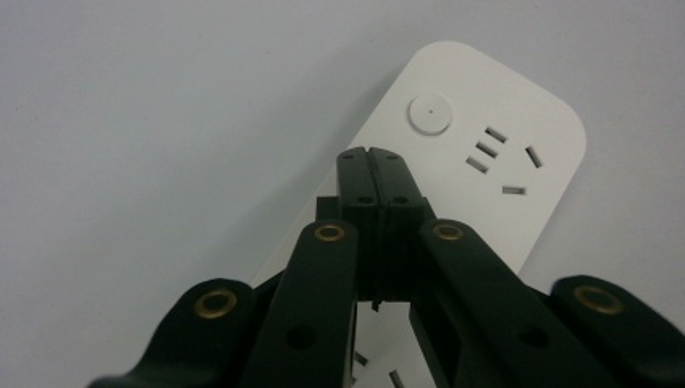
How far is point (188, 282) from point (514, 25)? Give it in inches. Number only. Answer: 7.2
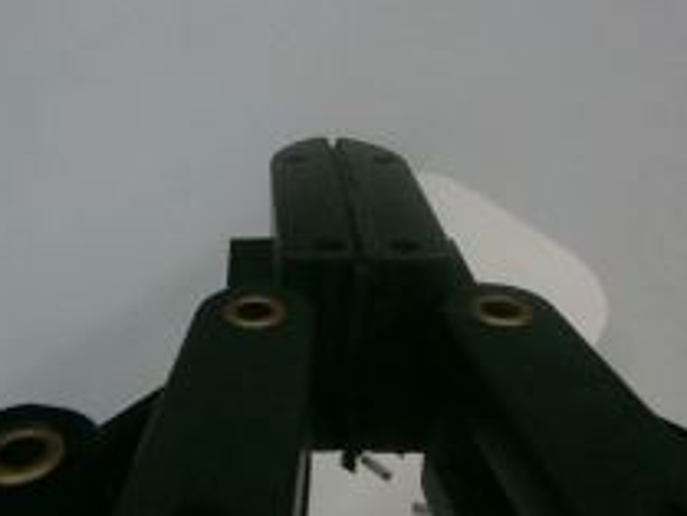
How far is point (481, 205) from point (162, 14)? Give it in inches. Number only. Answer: 5.7
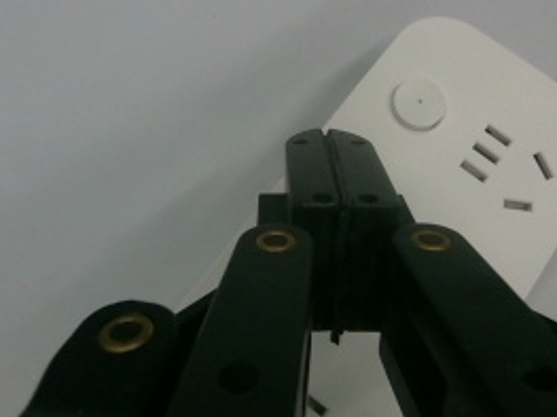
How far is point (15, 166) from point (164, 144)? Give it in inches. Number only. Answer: 1.9
